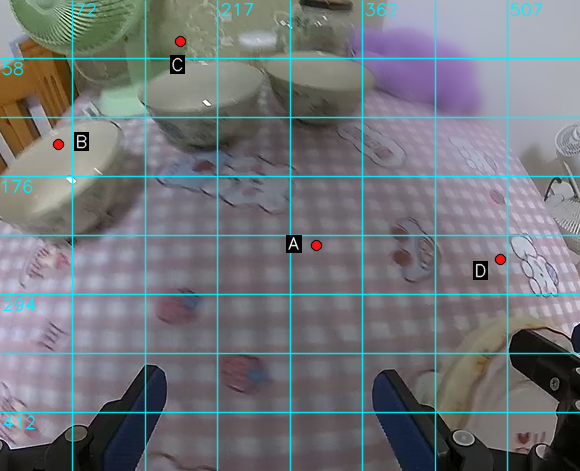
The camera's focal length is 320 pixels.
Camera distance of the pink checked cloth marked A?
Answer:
9.9in
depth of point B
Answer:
9.2in
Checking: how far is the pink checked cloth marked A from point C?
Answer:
17.5in
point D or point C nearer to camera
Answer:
Point D
